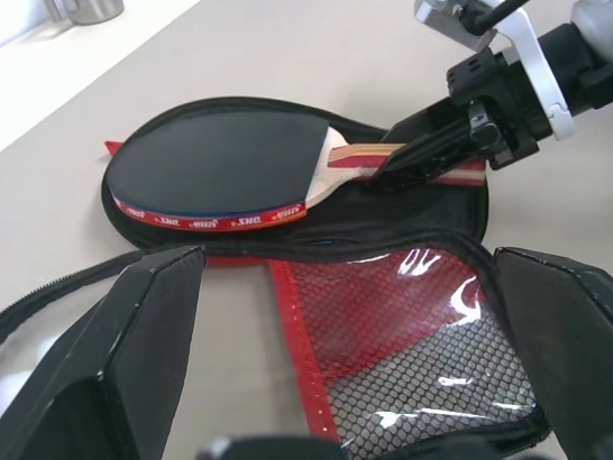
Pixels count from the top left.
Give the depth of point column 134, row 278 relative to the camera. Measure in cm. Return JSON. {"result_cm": 7.5}
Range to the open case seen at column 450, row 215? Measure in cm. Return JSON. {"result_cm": 26.3}
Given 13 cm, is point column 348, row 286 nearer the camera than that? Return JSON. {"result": false}
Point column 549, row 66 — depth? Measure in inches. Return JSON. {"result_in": 8.6}
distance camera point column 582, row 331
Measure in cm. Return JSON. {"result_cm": 7.1}
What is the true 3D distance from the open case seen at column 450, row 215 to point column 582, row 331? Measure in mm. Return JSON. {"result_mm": 197}
